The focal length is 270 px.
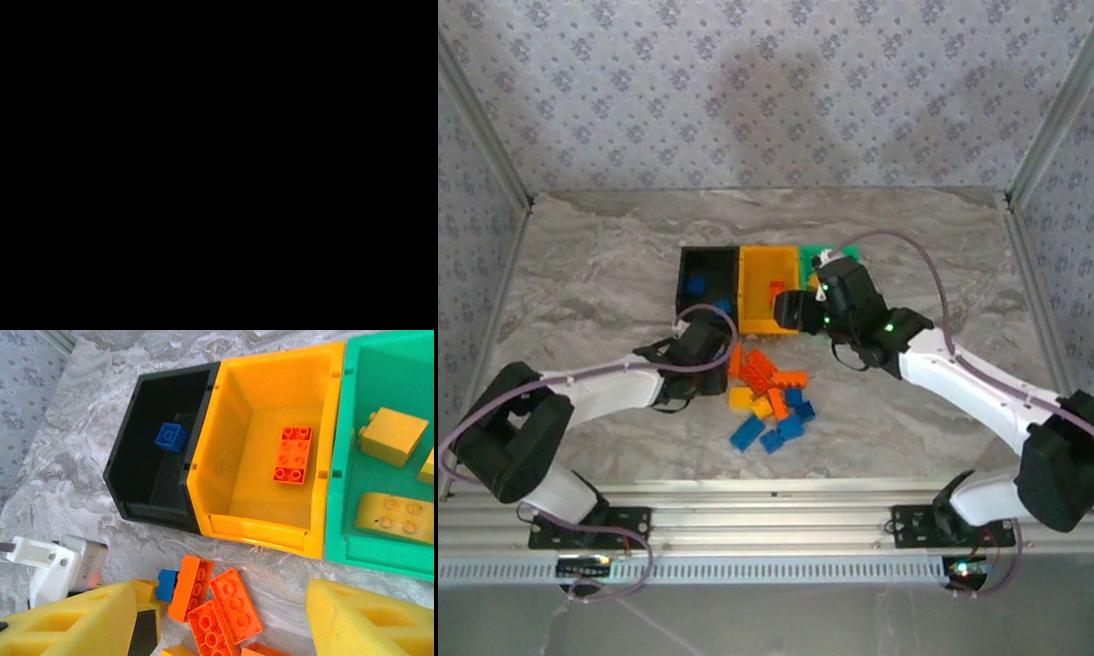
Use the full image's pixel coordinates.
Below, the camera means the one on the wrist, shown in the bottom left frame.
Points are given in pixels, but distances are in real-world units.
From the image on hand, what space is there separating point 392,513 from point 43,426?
658 mm

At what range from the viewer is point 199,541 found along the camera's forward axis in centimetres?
31.2

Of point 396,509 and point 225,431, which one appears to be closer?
point 396,509

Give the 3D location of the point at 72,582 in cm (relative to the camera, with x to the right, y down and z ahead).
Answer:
(-11.2, 6.8, 20.2)

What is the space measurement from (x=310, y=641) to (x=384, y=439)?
186 mm

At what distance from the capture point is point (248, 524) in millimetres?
242

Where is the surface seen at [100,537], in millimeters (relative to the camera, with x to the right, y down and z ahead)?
(-172, 65, 386)

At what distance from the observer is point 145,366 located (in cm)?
47.8

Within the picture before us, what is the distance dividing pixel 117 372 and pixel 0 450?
314 mm

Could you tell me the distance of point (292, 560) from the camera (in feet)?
0.85

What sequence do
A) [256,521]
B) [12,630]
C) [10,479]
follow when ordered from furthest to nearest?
[10,479], [256,521], [12,630]

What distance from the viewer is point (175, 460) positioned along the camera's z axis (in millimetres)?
366

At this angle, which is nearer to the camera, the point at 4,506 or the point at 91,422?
the point at 91,422

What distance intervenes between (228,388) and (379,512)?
0.18 metres

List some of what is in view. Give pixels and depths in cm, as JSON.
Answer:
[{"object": "green bin", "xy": [346, 466], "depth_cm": 18.7}, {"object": "yellow-orange bin", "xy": [271, 527], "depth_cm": 23.2}, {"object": "black bin", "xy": [132, 466], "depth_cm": 33.1}]

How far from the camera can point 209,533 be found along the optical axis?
26.8 centimetres

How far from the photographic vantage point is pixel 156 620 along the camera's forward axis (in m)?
0.26

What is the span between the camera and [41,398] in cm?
63.3
